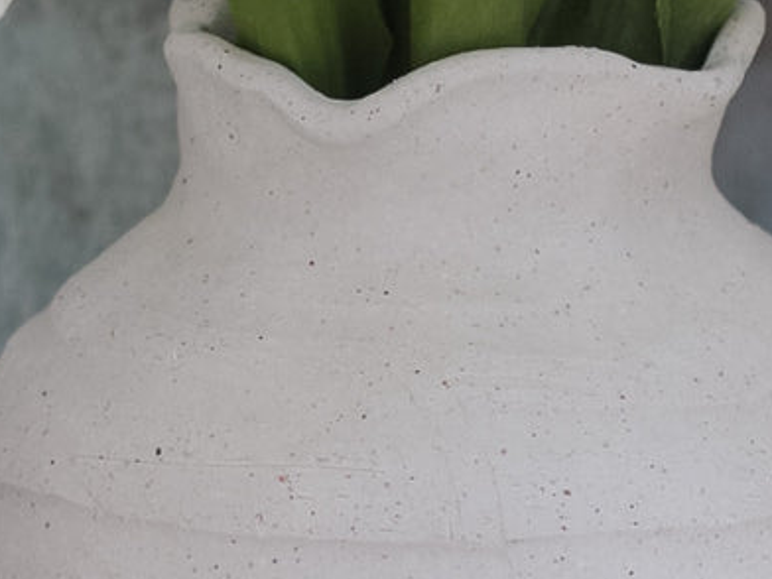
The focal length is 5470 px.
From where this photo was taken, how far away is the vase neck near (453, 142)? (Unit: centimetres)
Close to 112.0 cm.
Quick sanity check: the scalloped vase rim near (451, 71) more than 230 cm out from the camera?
no
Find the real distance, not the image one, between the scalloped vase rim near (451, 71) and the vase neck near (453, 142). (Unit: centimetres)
Best guess: 1.7 cm.
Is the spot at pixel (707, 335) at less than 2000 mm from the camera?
yes
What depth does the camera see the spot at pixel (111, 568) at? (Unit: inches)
Somewhere near 44.1 in.
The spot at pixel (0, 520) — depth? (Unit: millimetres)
Close to 1145 mm.
